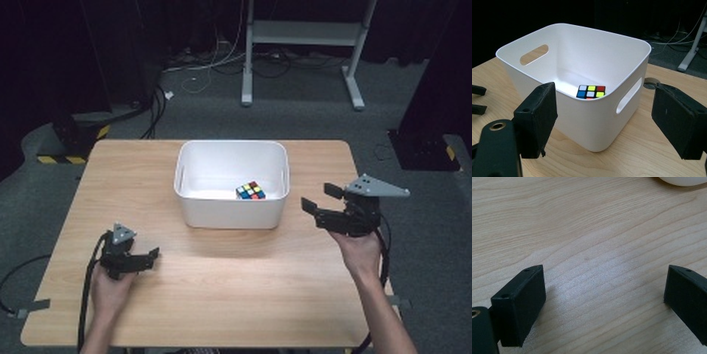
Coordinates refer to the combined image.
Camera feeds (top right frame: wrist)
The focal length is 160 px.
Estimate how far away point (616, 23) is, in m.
1.480
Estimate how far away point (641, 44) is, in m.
0.290
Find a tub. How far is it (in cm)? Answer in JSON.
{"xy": [598, 122], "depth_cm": 21.6}
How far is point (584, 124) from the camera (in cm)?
22.4
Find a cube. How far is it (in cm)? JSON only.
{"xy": [590, 91], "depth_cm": 32.2}
